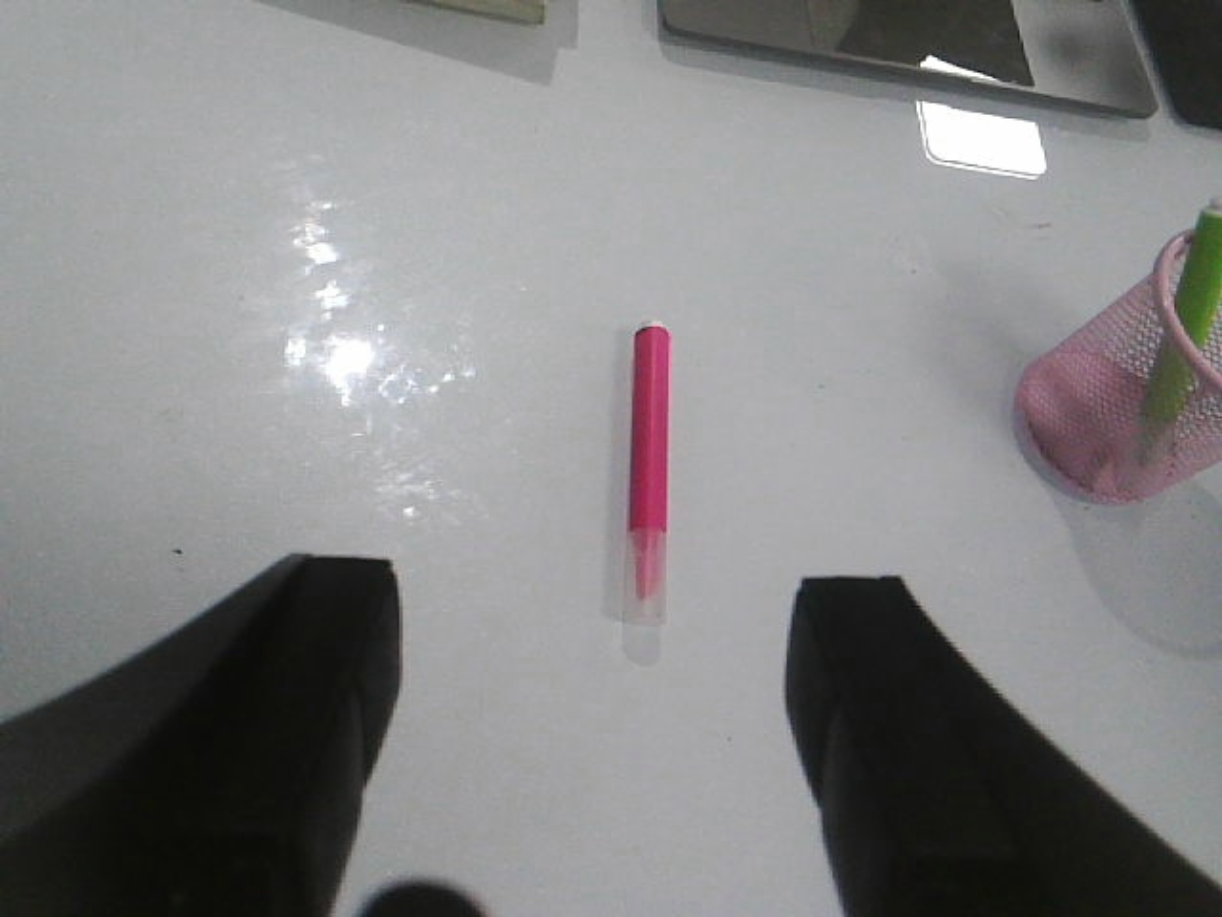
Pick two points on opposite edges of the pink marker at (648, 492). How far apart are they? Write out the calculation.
True span ≈ 12.6 cm
Edge pixels: (645, 622), (652, 324)
Span in pixels = sqrt((652 - 645)^2 + (622 - 324)^2) = 298 px
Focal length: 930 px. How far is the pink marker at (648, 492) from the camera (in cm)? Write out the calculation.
Depth = focal length * true span / span in pixels = 930 * 12.6 / 298 = 39.3 cm
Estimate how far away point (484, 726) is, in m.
0.33
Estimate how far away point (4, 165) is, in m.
0.38
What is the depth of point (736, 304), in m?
0.44
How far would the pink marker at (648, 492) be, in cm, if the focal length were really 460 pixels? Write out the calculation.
Depth = focal length * true span / span in pixels = 460 * 12.6 / 298 = 19.4 cm
